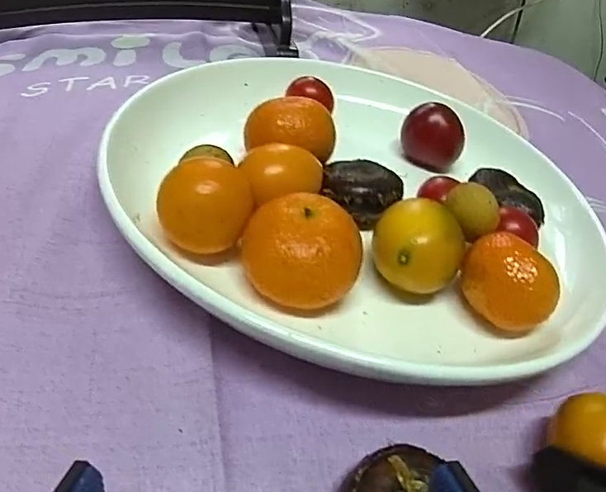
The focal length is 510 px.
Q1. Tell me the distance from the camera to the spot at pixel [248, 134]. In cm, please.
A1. The camera is separated from the spot at pixel [248, 134] by 24.1 centimeters.

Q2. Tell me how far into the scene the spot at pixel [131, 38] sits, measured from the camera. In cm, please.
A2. The camera is separated from the spot at pixel [131, 38] by 38.4 centimeters.

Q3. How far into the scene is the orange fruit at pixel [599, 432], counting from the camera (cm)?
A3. The orange fruit at pixel [599, 432] appears at a camera distance of 13.9 centimeters.

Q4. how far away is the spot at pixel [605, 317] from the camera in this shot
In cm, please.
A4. The camera sees the spot at pixel [605, 317] at a depth of 18.1 centimeters.

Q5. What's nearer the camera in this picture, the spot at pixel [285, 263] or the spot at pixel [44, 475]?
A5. When the spot at pixel [285, 263] and the spot at pixel [44, 475] are compared by distance to the camera, the closer is the spot at pixel [44, 475].

